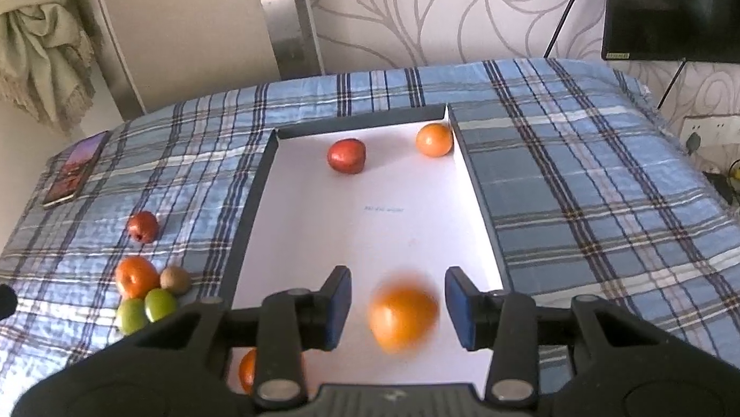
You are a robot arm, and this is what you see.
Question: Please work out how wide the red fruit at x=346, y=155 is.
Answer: The true width of the red fruit at x=346, y=155 is 3.6 cm.

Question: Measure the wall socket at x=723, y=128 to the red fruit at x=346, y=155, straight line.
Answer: The distance separating the wall socket at x=723, y=128 and the red fruit at x=346, y=155 is roughly 90.1 cm.

